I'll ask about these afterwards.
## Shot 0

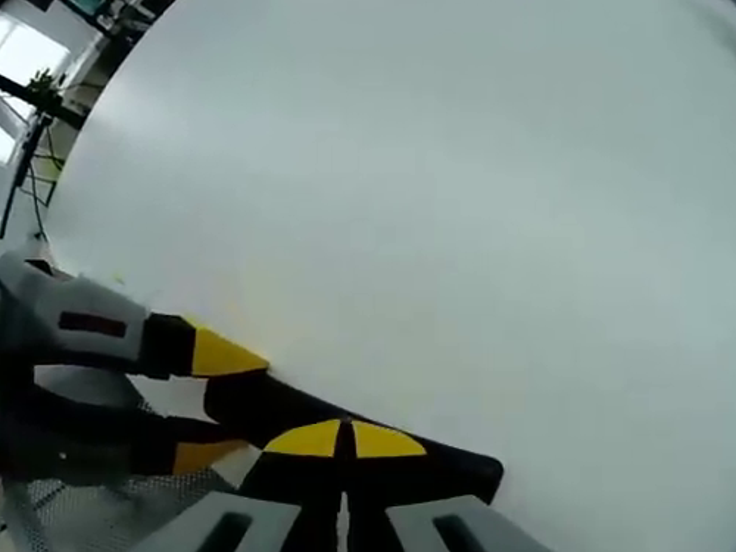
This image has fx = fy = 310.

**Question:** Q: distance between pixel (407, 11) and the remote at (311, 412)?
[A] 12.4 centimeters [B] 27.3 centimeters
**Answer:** B

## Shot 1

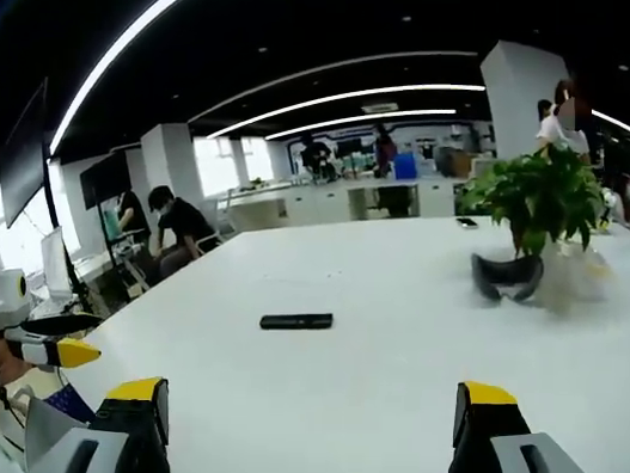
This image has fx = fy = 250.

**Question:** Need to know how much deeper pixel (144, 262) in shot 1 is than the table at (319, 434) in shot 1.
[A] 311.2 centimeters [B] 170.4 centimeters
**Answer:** B

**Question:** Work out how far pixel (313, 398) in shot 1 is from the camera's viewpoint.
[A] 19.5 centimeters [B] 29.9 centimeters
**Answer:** B

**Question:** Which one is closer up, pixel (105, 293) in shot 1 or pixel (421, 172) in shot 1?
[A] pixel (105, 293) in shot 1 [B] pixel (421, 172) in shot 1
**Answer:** A

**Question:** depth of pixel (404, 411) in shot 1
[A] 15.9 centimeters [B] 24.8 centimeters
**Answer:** B

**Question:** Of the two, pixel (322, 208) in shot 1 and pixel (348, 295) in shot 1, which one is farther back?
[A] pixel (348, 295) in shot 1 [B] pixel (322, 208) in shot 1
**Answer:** B

